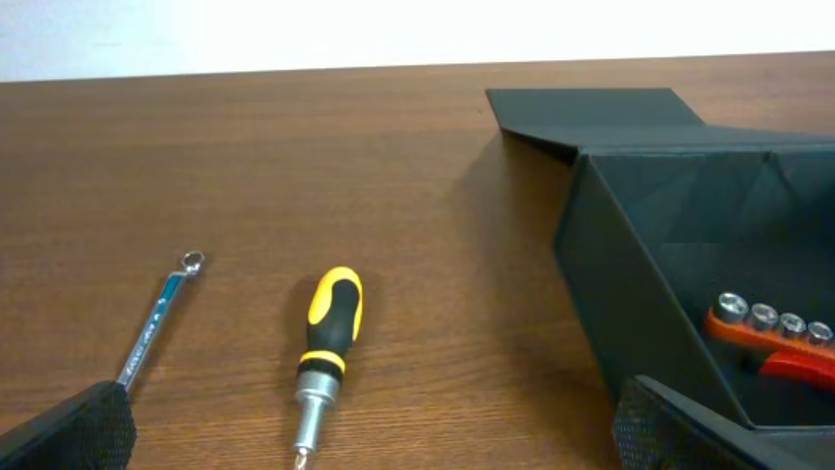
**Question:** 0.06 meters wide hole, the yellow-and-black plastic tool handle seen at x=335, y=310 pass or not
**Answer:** Yep.

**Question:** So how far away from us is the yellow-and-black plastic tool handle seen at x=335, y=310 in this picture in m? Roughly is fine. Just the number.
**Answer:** 0.29

